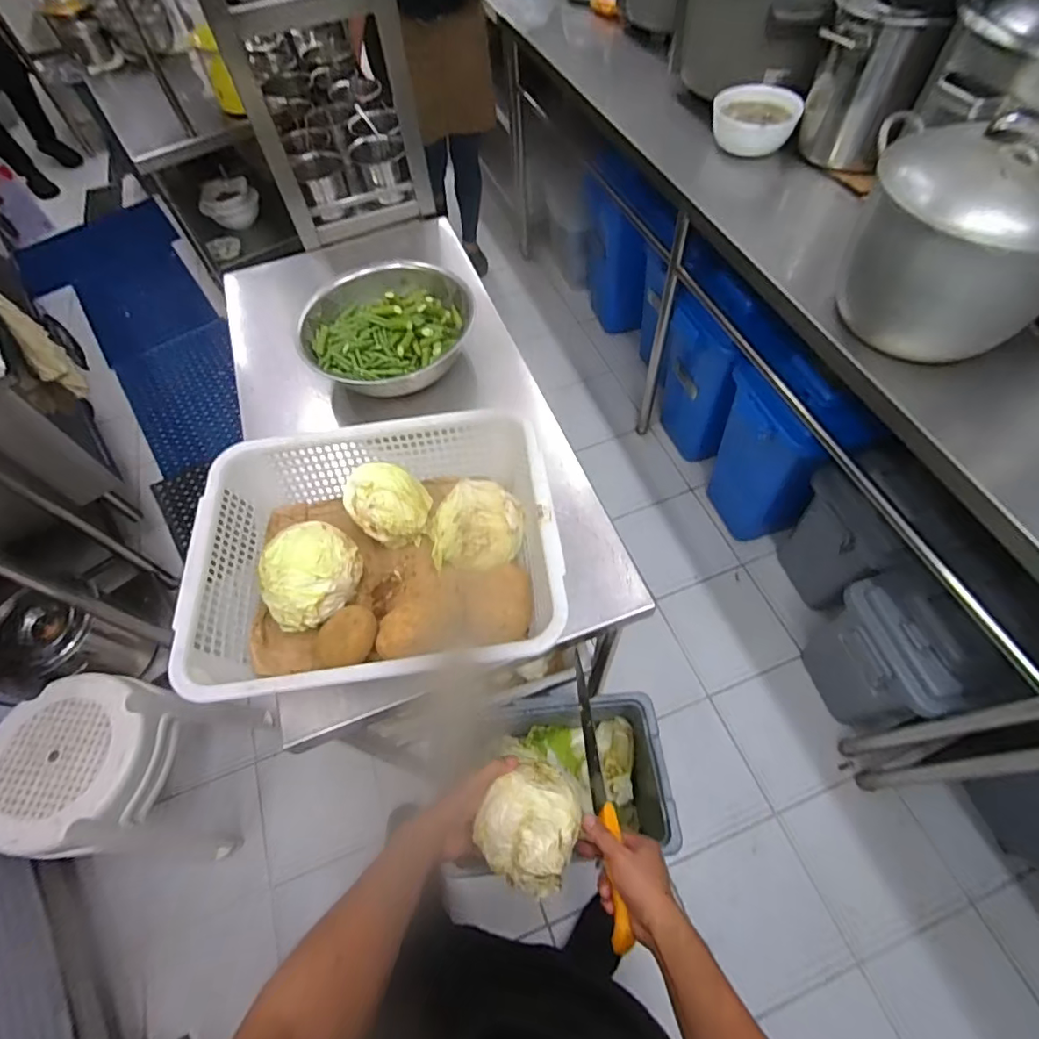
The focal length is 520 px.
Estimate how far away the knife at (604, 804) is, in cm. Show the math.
Edge pixels: (579, 650), (622, 955)
True span across the line of sight ≈ 41.1 cm
Span in pixels = √((622 − 579)² + (955 − 650)²) = 308 px
Depth = focal length × true span / span in pixels = 520 × 41.1 / 308 = 69.4 cm
